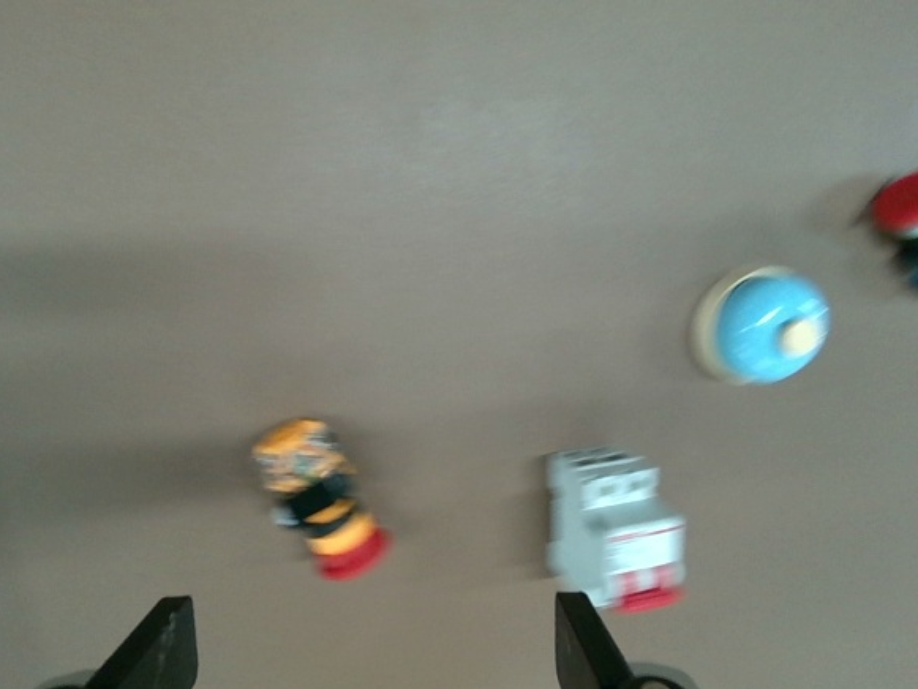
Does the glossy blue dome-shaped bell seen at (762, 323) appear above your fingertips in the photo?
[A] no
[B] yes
[B]
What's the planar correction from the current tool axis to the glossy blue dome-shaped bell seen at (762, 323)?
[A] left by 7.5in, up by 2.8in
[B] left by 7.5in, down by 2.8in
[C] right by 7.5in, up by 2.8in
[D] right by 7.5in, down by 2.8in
[C]
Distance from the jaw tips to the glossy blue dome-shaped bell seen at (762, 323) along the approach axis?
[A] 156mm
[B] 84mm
[A]
